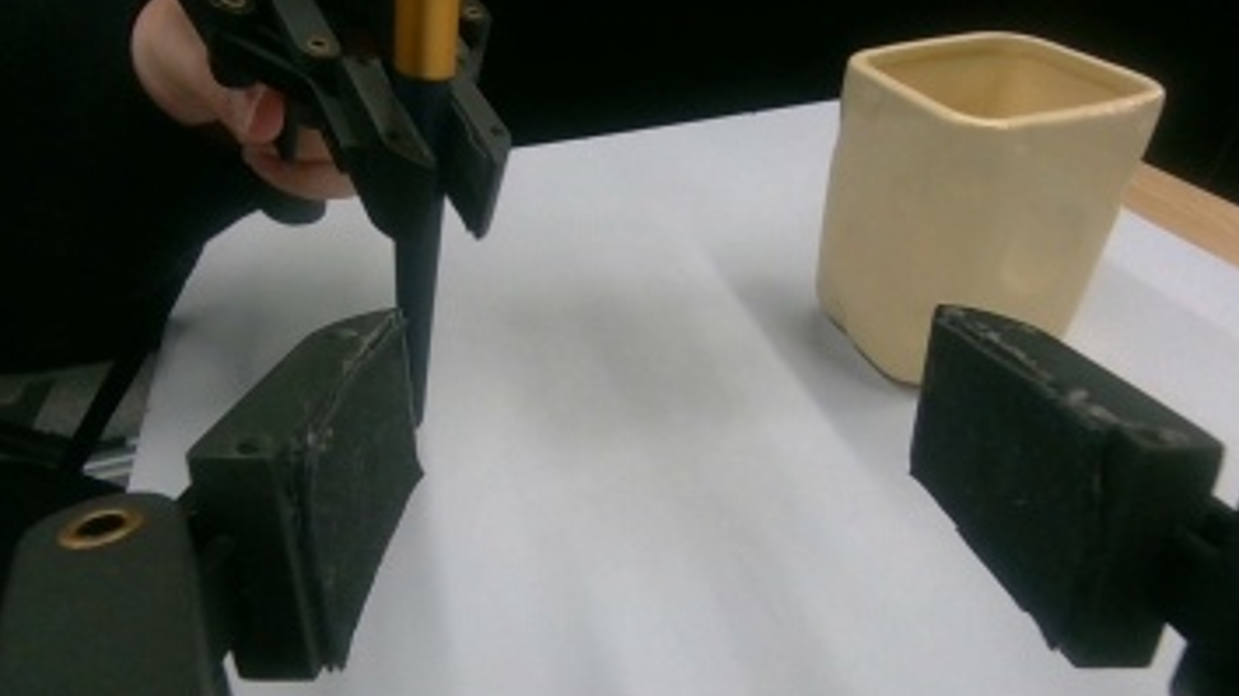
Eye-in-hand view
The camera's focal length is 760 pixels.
Question: Ignore everything else; how wide is the cup @ (995, 124) (mm)?
Answer: 98 mm.

Question: Along the viewing direction, how far away is the cup @ (995, 124) (mm)?
Answer: 228 mm.

Question: Guess the length of the cup @ (995, 124). [mm]
Answer: 140 mm.

